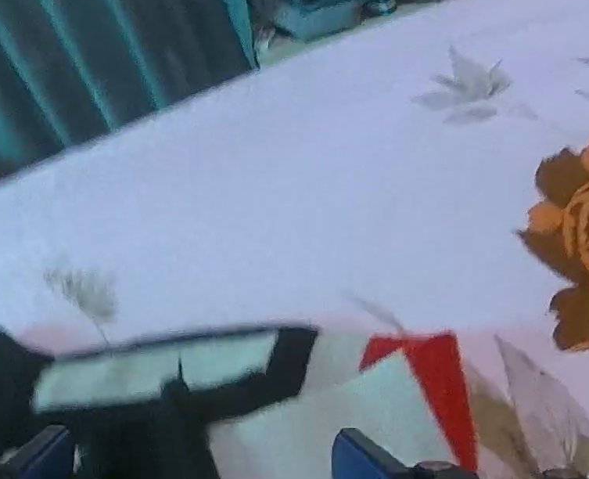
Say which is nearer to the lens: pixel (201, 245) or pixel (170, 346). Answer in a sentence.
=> Pretty sure it's pixel (170, 346).
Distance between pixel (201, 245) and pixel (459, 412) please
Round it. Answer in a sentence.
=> They're about 0.15 m apart.
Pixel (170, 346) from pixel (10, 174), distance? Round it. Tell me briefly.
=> 1.36 m
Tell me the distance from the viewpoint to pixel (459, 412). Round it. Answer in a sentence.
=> It's 0.17 m away.
